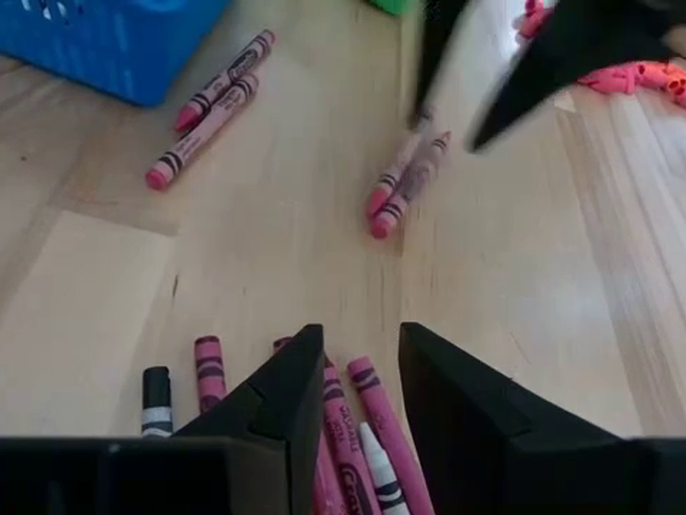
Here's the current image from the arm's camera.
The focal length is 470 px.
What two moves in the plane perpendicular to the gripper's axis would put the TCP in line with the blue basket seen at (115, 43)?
left 9 centimetres / up 7 centimetres
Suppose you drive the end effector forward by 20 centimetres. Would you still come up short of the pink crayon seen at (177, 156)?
no
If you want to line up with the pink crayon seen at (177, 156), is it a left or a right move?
left
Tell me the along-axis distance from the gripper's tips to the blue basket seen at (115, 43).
10 centimetres
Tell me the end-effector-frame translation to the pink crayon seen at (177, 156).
left 7 centimetres / up 3 centimetres / forward 9 centimetres
